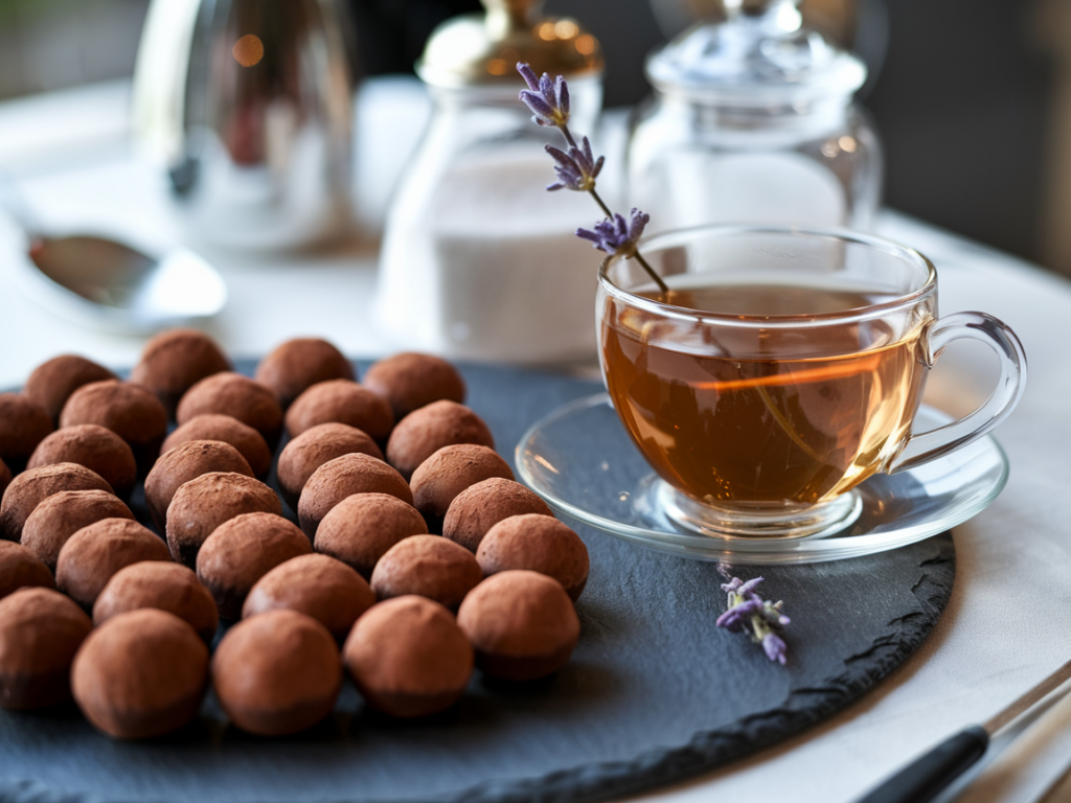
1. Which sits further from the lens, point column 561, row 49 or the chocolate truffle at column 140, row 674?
Point column 561, row 49.
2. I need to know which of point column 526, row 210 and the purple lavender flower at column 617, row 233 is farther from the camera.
Point column 526, row 210.
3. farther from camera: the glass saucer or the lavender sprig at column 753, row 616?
The glass saucer.
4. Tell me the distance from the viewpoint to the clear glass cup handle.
496 mm.
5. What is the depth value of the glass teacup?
472 mm.
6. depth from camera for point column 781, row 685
430 mm.
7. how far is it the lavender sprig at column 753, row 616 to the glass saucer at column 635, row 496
80 mm.
